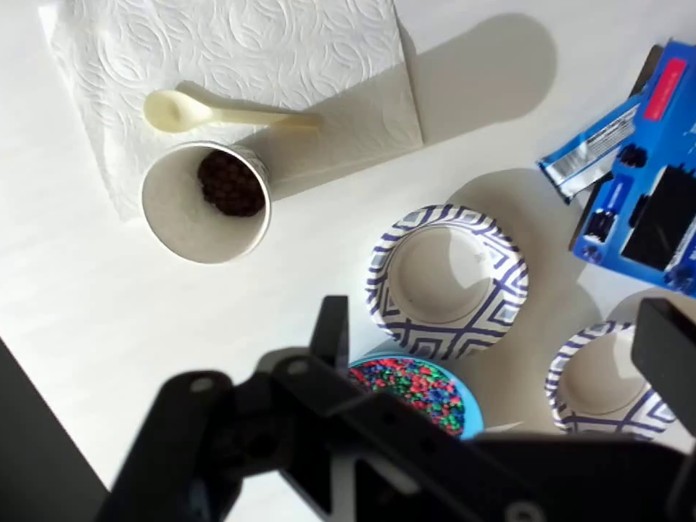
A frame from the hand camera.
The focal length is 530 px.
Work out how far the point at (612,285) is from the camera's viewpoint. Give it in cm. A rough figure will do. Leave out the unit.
51

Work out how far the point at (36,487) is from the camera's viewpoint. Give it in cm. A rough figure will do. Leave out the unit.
122

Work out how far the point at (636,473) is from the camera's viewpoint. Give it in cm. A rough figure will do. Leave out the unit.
8

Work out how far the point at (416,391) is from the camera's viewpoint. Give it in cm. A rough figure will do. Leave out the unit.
51

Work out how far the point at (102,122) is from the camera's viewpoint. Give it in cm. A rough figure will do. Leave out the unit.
48

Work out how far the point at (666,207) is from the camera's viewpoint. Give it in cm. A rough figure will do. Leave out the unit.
45

